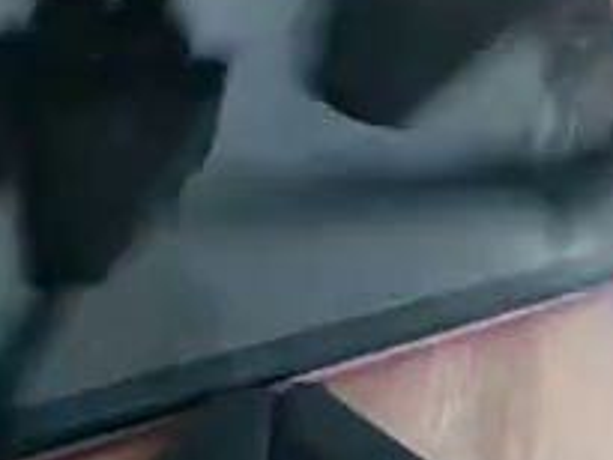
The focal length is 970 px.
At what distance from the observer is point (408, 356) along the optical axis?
0.112 meters

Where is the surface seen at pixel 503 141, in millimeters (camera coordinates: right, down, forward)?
(24, -11, 126)

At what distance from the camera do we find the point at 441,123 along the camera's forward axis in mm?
122

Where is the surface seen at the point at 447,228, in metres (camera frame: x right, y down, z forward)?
(0.016, 0.000, 0.118)

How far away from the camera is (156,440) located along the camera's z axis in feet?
0.311

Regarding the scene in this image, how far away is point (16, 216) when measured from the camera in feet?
0.302

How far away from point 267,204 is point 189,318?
0.017m

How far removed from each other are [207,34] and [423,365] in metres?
0.045

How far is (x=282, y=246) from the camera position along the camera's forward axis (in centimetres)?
10.6

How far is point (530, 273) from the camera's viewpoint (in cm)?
12.1

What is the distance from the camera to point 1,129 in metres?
0.094

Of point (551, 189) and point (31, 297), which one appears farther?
point (551, 189)

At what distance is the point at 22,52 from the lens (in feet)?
0.321

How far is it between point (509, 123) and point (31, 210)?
6.4cm

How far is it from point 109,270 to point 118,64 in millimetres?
23

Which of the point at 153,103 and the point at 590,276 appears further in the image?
the point at 590,276

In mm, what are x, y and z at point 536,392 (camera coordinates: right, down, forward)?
(27, 20, 120)

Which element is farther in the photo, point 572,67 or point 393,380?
point 572,67

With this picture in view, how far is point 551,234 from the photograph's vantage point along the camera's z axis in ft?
0.411

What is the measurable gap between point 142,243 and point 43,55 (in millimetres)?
22
